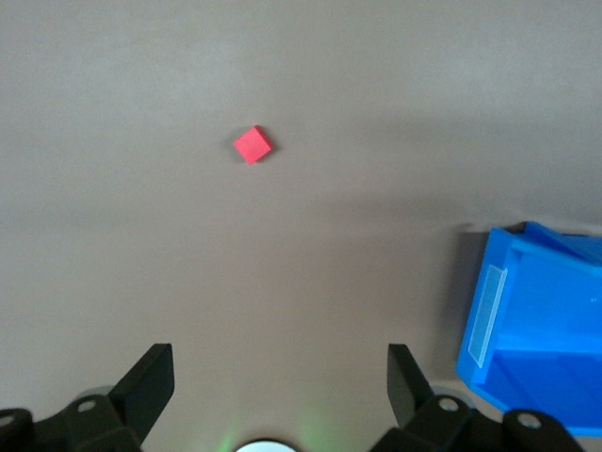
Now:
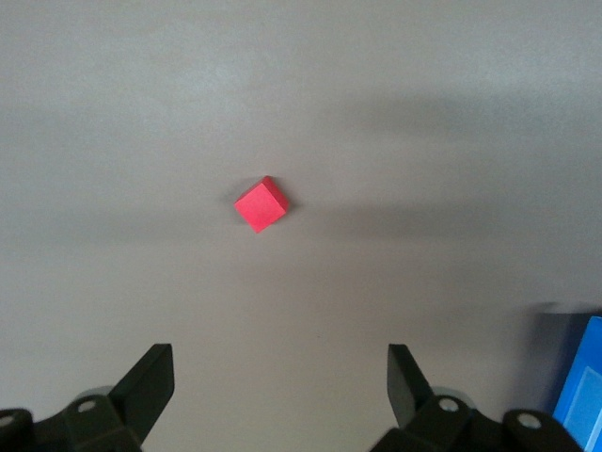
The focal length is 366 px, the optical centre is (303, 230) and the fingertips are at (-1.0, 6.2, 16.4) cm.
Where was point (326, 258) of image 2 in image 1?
[302, 188]
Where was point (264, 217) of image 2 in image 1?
[254, 152]
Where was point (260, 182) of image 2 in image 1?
[251, 128]
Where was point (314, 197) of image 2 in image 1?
[293, 141]
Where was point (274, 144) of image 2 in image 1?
[261, 101]
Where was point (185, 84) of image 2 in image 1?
[197, 55]
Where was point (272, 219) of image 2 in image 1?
[260, 154]
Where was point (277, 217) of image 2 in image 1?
[264, 153]
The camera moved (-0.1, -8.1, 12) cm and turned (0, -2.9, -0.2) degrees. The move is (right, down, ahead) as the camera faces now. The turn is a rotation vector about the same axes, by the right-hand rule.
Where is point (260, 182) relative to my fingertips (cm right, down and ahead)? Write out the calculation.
Match in image 1: (251, 128)
Lens distortion: small
Corrected for the turn = (251, 128) rotated by (0, 2.9, 0.2) degrees = (270, 128)
Parallax in y = 128 - 182 = -54 px
Pixels from centre = 128 - 230 = -102 px
Depth = (focal length · move down - pixels from centre · move ahead) / parallax = (366 · (-8.1) - (-102) · 12) / (-54) = (-2964.6 - (-1224)) / (-54) = -1740.6 / (-54) = 32.2 cm
Right of the camera = (x - centre x) · depth / focal length = (260 - 303) · 32.2 / 366 = -3.8 cm
Down from the camera = (y - centre y) · depth / focal length = (182 - 230) · 32.2 / 366 = -4.2 cm
From the fingertips = (right, down, depth) - fingertips = (-3.8, -4.2, 32.2) - (-1.0, 6.2, 16.4) = (-2.8, -10.4, 15.8) cm
Between the fingers? no
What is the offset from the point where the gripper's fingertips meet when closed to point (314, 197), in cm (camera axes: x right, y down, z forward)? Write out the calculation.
Match in image 1: (293, 141)
Lens distortion: small
Corrected for the turn = (293, 141) rotated by (0, 2.9, 0.2) degrees = (312, 141)
Parallax in y = 141 - 197 = -56 px
Pixels from centre = 141 - 230 = -89 px
Depth = (focal length · move down - pixels from centre · move ahead) / parallax = (366 · (-8.1) - (-89) · 12) / (-56) = (-2964.6 - (-1068)) / (-56) = -1896.6 / (-56) = 33.9 cm
Right of the camera = (x - centre x) · depth / focal length = (314 - 303) · 33.9 / 366 = 1.0 cm
Down from the camera = (y - centre y) · depth / focal length = (197 - 230) · 33.9 / 366 = -3.1 cm
From the fingertips = (right, down, depth) - fingertips = (1.0, -3.1, 33.9) - (-1.0, 6.2, 16.4) = (2.0, -9.3, 17.5) cm
Between the fingers? no
